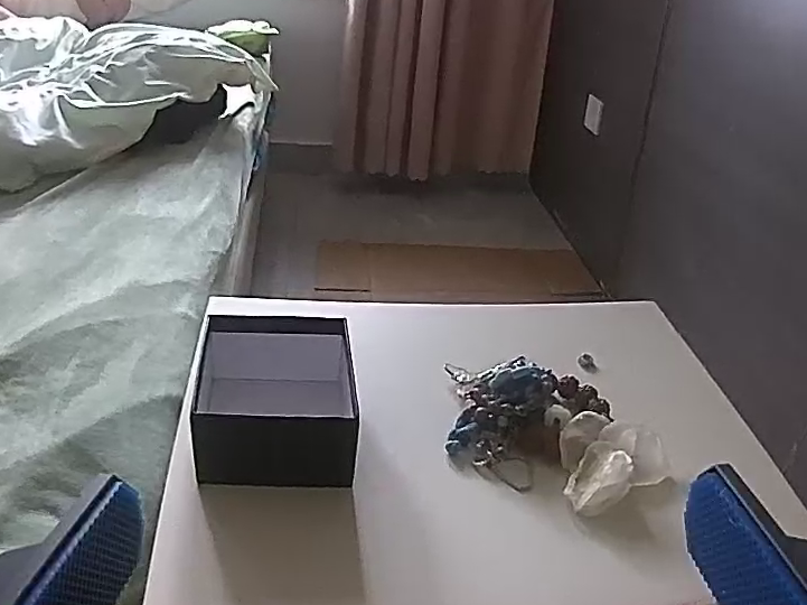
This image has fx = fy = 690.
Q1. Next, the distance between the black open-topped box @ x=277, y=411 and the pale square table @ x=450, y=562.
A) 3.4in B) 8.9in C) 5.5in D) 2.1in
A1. C) 5.5in

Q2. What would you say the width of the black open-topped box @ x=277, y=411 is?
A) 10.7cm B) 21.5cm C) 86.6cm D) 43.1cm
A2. A) 10.7cm

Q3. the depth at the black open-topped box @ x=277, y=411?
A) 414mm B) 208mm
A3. A) 414mm

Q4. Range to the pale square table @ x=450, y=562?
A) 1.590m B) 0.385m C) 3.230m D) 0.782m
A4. B) 0.385m

